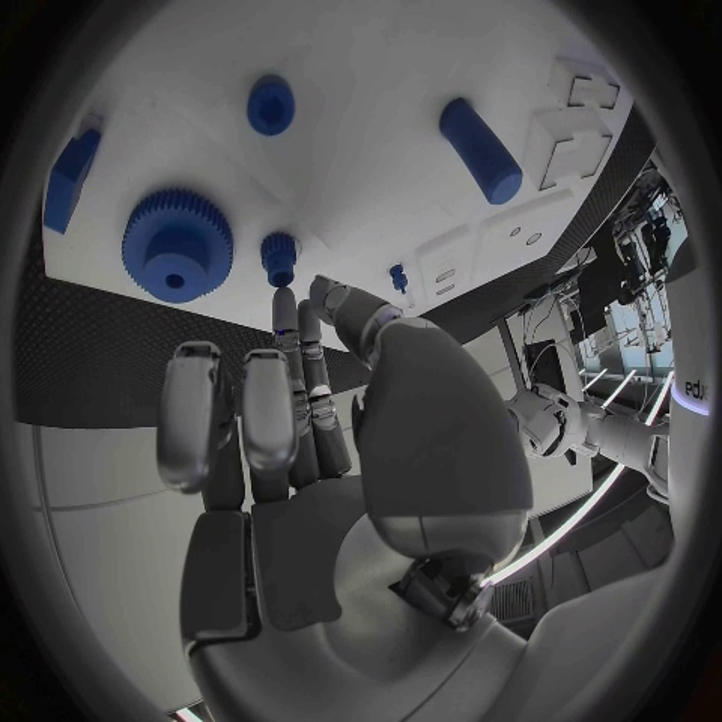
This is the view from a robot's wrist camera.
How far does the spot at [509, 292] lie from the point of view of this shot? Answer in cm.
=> 40.8 centimeters
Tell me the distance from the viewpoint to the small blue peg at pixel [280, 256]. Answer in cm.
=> 10.9 centimeters
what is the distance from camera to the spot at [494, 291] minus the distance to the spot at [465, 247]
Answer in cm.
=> 18.7 centimeters
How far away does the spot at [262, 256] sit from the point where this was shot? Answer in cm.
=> 11.4 centimeters
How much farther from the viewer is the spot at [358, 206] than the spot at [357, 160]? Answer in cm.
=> 2.9 centimeters
